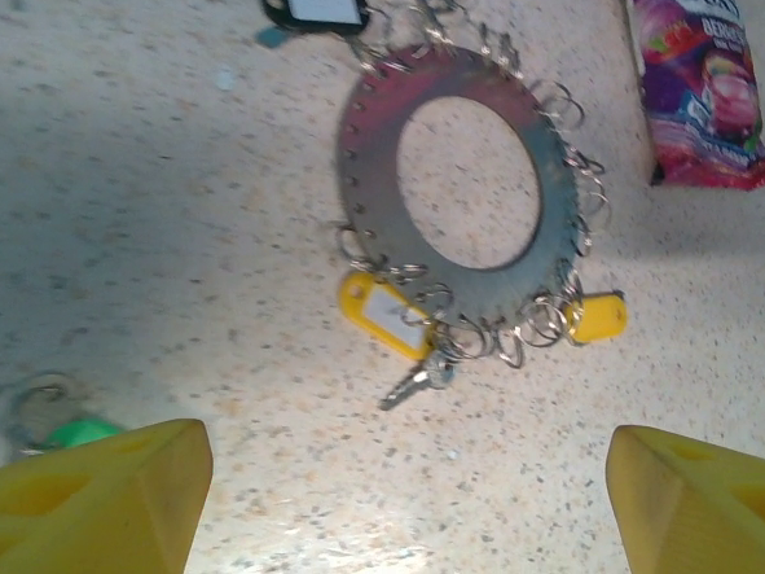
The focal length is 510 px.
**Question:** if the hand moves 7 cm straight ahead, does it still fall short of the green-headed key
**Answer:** no

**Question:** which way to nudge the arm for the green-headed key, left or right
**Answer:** left

